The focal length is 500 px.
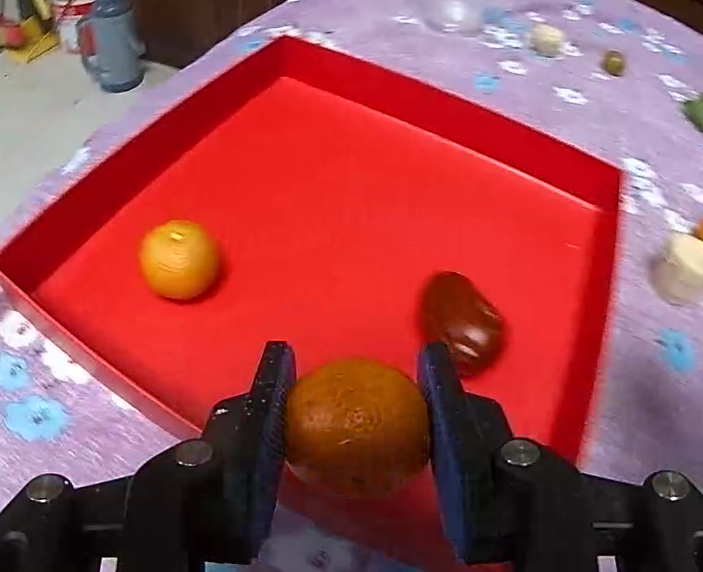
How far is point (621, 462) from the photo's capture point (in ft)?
0.623

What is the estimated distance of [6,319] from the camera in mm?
188

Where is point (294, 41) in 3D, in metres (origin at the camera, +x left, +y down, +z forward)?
(0.038, -0.157, 0.297)

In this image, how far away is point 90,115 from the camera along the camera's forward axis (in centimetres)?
141.0

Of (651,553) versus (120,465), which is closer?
(651,553)

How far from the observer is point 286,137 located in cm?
28.3

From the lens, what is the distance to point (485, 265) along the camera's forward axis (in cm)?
24.5

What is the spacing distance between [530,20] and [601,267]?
0.352m

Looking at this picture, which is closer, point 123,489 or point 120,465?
point 123,489

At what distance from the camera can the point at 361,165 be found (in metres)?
0.276

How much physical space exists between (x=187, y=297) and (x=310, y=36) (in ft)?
0.822

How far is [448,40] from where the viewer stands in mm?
389

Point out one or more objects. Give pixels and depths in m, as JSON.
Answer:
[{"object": "darker orange", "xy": [357, 427], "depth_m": 0.098}, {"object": "red tray", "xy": [592, 263], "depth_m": 0.248}, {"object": "dark red fruit", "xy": [461, 320], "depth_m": 0.192}, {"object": "small orange", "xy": [179, 259], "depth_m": 0.191}]

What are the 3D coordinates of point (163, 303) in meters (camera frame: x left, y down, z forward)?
(0.081, 0.009, 0.207)

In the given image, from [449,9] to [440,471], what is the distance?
1.339 ft

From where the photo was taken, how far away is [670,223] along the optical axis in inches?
11.38

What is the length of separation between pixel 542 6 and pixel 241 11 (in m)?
1.215

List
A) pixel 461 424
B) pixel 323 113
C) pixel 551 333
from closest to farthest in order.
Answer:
1. pixel 461 424
2. pixel 551 333
3. pixel 323 113
